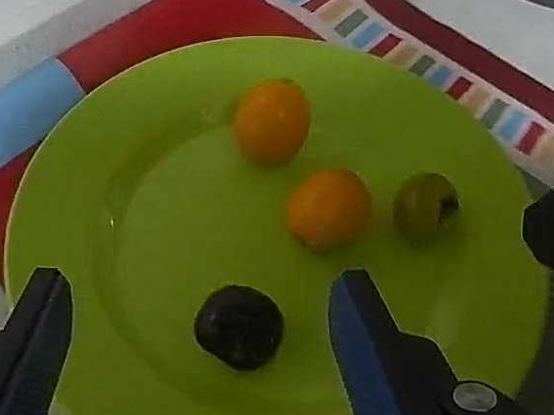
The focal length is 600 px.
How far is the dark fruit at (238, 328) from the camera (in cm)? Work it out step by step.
Physical size ~ 2.8 cm
Edge pixels: (218, 361), (262, 293)
Size in the image = sqrt((262 - 218)**2 + (361 - 293)**2) = 81 px
Distance = focal length * physical size / size in the image = 600 * 2.8 / 81 = 20.7 cm
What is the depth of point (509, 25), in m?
0.352
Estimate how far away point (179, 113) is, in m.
0.283
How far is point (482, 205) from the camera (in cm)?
24.0
